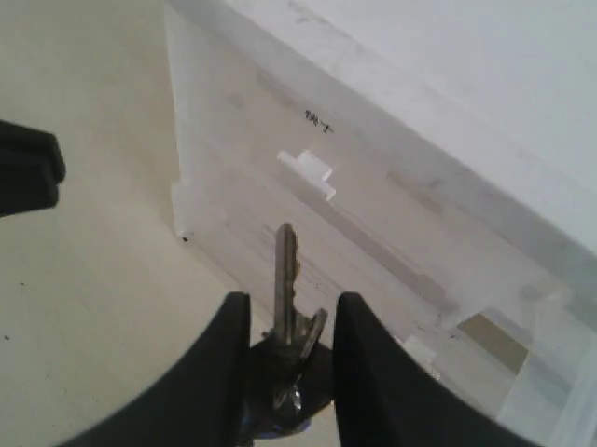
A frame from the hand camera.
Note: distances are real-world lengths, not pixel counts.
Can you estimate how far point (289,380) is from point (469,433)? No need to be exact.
about 0.06 metres
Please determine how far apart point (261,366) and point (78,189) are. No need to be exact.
about 0.31 metres
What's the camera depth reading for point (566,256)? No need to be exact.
about 0.13 metres
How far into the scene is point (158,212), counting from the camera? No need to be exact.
about 0.37 metres
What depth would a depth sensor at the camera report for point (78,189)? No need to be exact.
about 0.37 metres
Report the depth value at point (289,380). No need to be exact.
about 0.11 metres
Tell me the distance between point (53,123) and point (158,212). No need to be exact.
about 0.13 metres
